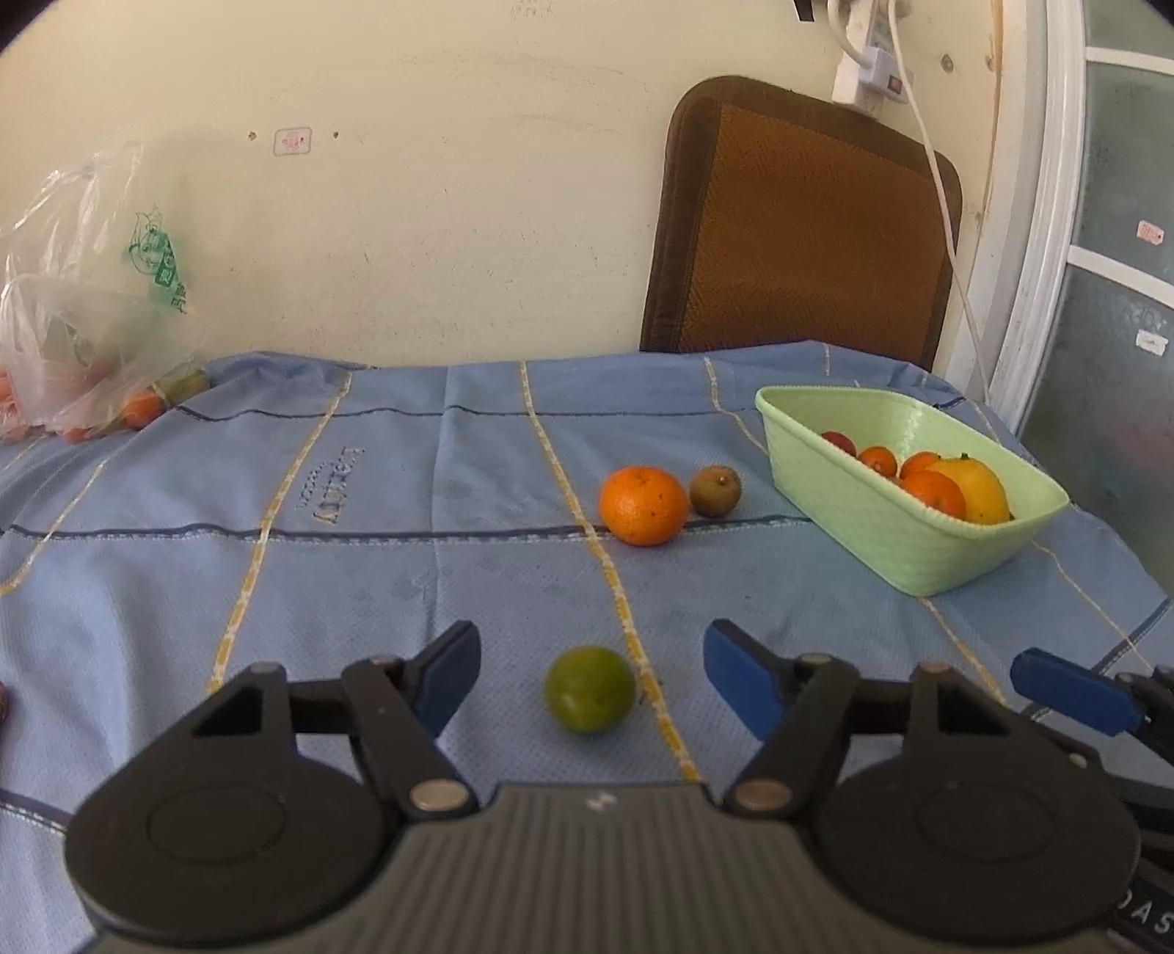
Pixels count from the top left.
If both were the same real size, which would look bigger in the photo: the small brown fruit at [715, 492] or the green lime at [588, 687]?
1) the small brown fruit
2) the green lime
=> 2
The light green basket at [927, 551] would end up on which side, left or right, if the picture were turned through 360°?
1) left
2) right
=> 2
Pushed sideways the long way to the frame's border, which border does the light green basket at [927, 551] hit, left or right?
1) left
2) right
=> 1
